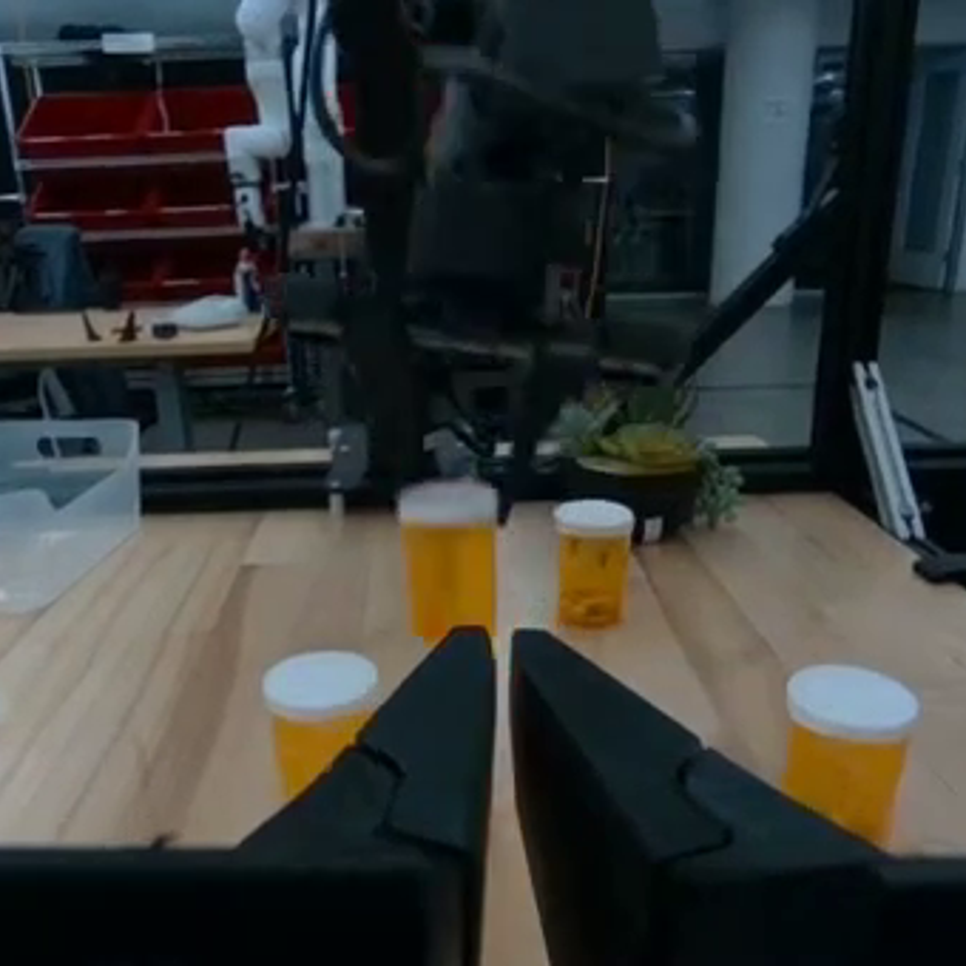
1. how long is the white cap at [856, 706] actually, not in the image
It comes to about 0.05 m.
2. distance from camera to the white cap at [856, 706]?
I'd say 0.34 m.
